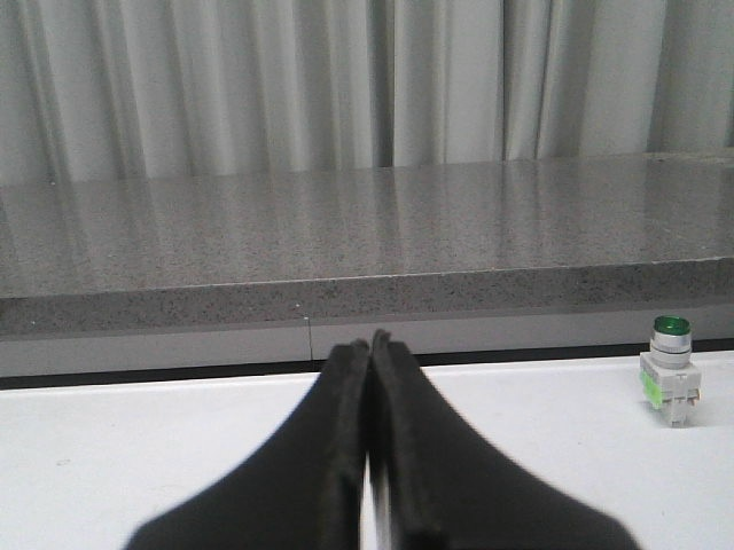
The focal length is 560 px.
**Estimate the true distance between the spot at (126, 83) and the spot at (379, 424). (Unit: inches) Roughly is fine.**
44 inches

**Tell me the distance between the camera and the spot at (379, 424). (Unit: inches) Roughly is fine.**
4 inches

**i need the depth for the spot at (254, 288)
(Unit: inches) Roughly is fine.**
21 inches

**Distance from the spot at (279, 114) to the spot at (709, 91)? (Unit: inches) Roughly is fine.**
33 inches

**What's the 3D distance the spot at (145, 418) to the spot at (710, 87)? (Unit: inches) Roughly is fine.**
45 inches

